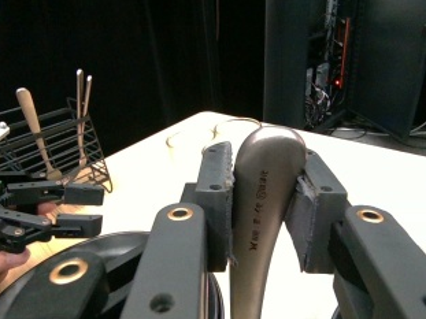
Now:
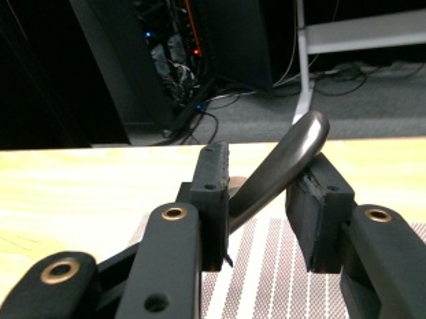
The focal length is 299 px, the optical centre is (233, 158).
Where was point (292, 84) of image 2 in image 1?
[424, 137]
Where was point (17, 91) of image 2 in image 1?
[193, 75]
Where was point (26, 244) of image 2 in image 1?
hidden
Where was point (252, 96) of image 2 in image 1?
[379, 138]
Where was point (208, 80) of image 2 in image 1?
[339, 110]
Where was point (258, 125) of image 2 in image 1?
hidden
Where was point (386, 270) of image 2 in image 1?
on the gripper
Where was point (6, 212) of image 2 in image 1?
hidden
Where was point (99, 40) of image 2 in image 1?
[270, 52]
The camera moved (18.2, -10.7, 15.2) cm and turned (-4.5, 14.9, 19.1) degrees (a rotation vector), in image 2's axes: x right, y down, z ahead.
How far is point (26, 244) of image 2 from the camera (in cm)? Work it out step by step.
In image 1: hidden, so can't triangulate
Depth ~ 32.4 cm
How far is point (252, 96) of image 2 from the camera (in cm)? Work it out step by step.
In image 1: (379, 138)
Lens distortion: small
Corrected for the turn = (379, 138) rotated by (4.5, -14.9, -19.1) degrees = (277, 86)
Disparity in x = 277 - 252 = 25 px
Pixels from centre = 277 - 233 = 44 px
Depth = (focal length * move right - pixels from centre * move ahead) / disparity = (299 * 18.2 - 44 * 15.2) / 25 = (5441.8 - 668.8) / 25 = 4773 / 25 = 190.9 cm
